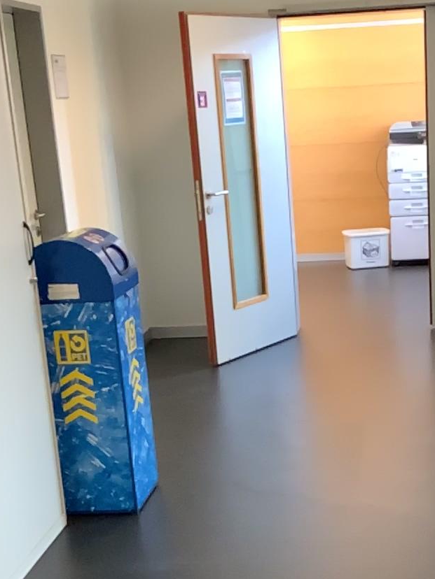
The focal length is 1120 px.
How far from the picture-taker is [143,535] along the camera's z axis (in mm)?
4111

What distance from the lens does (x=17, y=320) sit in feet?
13.2

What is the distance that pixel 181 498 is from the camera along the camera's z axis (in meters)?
4.45

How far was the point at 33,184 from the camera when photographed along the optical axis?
4165 millimetres

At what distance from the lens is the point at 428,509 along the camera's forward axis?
4077 mm

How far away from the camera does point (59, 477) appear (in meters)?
4.29

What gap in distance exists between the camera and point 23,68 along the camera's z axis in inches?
161
